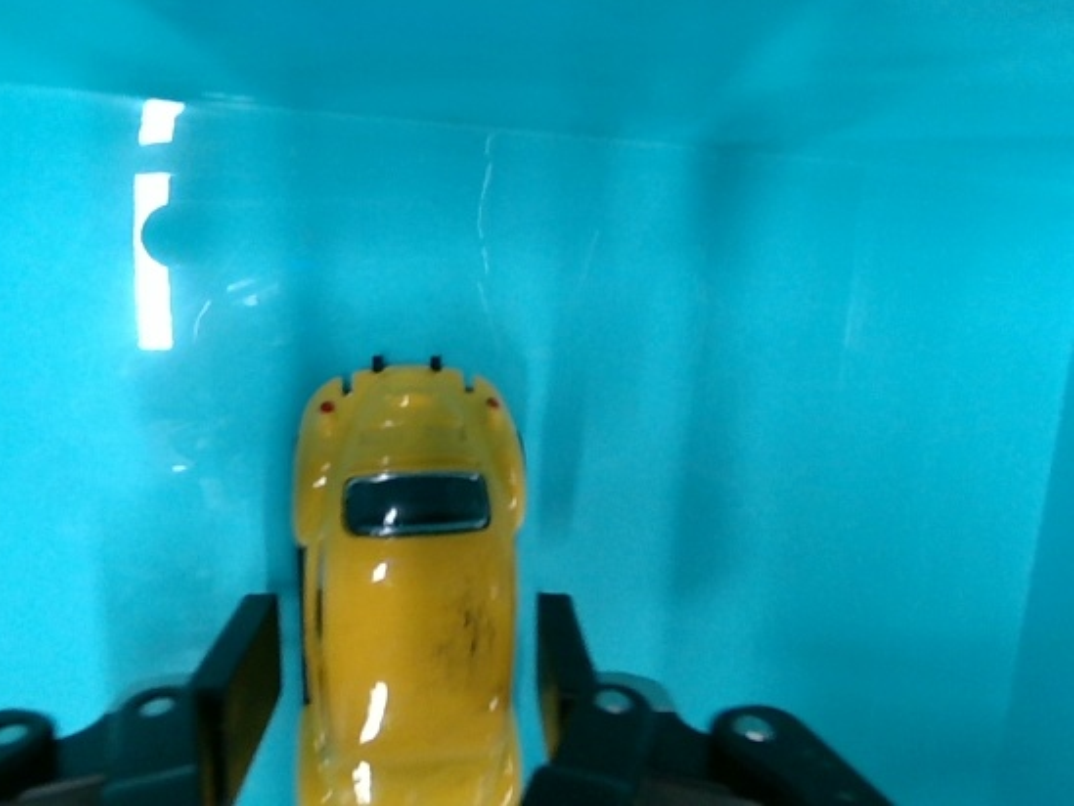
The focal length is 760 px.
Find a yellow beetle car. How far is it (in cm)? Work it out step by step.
Pixel: (411, 472)
Endpoints: (304, 582), (515, 582)
Span in pixels = 515 - 304 = 211 px
Actual span ≈ 3.9 cm
Depth = focal length × actual span / span in pixels = 760 × 3.9 / 211 = 14.0 cm
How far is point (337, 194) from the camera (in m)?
0.151
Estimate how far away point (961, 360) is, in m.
0.184
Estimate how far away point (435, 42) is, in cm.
10.6
